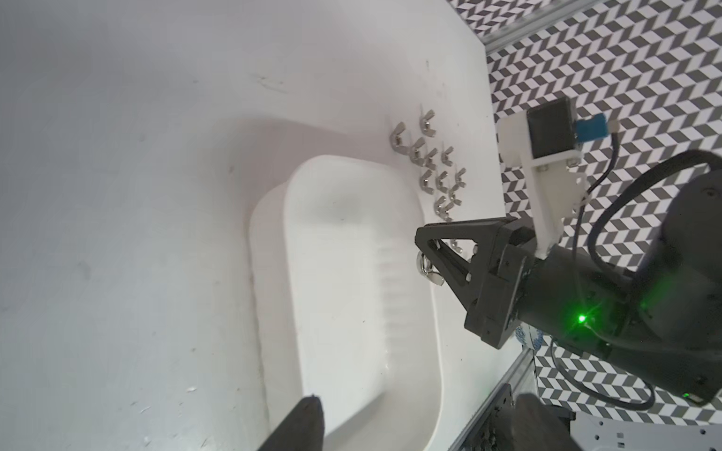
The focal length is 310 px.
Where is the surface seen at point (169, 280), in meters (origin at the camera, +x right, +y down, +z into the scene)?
(-0.119, 0.033, 0.216)

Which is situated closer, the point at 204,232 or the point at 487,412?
the point at 204,232

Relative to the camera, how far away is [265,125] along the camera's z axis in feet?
0.910

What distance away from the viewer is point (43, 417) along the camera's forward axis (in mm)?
174

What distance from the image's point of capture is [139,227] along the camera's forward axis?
0.684ft

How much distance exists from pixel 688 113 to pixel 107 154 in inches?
34.50

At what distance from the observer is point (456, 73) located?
59.1 cm

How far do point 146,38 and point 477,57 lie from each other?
0.654 m

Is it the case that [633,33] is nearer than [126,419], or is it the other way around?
[126,419]

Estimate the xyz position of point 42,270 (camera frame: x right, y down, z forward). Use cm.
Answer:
(-15.7, 2.1, 17.9)

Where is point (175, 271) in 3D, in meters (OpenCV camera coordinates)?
(-0.117, 0.028, 0.219)

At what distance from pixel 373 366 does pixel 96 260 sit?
0.805 ft

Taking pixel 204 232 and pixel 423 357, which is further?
pixel 423 357

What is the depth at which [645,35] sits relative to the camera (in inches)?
22.61

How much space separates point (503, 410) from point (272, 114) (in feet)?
1.855

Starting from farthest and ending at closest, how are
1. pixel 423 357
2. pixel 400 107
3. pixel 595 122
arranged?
pixel 400 107, pixel 423 357, pixel 595 122

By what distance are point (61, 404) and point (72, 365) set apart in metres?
0.016

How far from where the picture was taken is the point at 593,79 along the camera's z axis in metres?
0.633

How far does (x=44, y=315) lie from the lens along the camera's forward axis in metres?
0.178

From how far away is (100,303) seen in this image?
193mm

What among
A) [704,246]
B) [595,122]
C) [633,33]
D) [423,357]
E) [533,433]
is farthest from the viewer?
[633,33]

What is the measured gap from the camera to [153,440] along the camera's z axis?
0.662 ft

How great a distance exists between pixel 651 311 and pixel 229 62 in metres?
0.321
